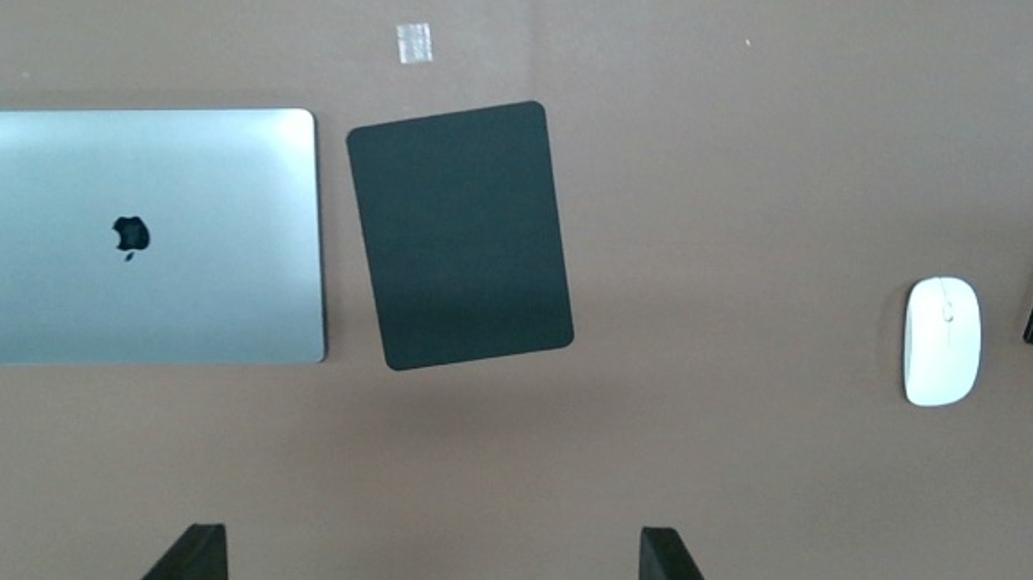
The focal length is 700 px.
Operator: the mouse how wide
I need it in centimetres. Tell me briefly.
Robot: Approximately 6 cm.
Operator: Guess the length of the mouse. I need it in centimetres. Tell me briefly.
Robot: Best guess, 11 cm.
